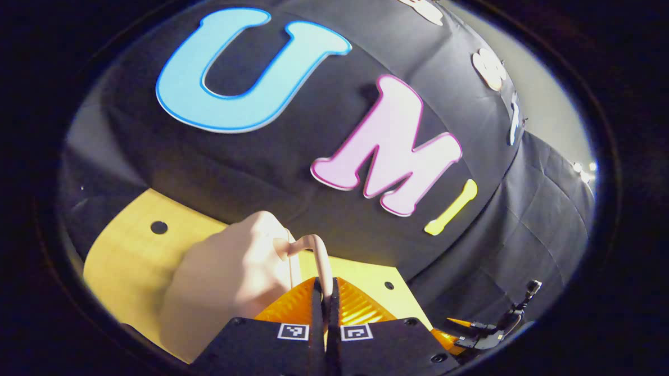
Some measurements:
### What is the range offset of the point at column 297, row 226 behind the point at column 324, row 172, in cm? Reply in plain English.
The point at column 297, row 226 is farther by 7.1 centimeters.

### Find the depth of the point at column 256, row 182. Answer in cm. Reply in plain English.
The camera is 37.8 centimeters from the point at column 256, row 182.

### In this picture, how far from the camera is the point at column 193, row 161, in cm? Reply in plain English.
Maybe 30.5 centimeters.

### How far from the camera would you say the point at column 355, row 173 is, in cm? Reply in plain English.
Looks like 41.6 centimeters.

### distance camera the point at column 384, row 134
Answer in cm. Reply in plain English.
It's 37.5 centimeters away.

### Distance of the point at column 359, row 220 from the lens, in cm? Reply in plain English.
Depth: 51.5 centimeters.

